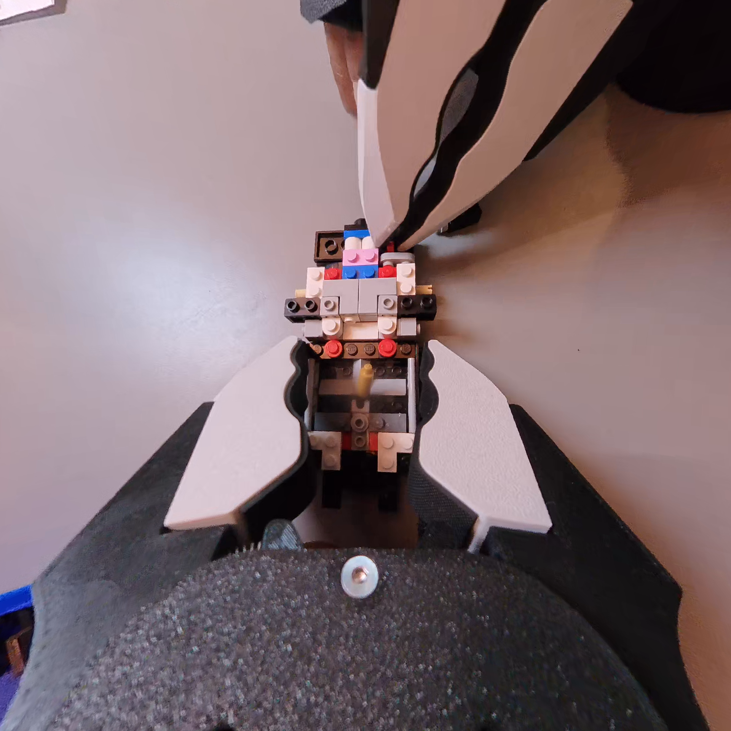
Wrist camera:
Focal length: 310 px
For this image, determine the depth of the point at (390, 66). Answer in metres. 0.083m
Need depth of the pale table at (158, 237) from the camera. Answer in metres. 0.175m
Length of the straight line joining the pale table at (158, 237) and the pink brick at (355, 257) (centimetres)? 12.3cm
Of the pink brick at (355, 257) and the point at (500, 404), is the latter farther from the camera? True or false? false
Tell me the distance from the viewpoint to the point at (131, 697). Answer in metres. 0.037m
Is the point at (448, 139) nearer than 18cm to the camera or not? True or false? true
